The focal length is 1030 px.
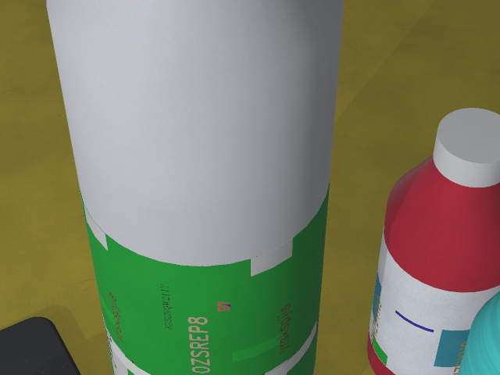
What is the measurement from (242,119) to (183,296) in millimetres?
82

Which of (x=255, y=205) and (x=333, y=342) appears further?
(x=333, y=342)

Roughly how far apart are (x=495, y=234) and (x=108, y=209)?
0.512ft

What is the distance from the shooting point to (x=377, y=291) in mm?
451

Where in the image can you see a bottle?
[438,251]

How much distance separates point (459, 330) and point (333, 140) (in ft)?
0.62

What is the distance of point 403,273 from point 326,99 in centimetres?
13.0

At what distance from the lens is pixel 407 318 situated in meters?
0.43

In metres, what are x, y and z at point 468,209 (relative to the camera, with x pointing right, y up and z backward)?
(0.083, -0.008, -0.391)

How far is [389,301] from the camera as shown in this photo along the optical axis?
0.44m

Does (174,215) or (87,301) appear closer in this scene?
(174,215)

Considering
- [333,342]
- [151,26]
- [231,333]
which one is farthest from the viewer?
[333,342]

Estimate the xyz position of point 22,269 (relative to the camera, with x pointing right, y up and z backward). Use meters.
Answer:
(-0.117, -0.042, -0.527)

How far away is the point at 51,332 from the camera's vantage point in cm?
49.0

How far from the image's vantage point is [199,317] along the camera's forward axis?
0.35 meters

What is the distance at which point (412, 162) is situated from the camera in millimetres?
578

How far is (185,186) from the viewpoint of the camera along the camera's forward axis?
30.3 cm

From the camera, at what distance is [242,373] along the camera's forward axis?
1.249ft
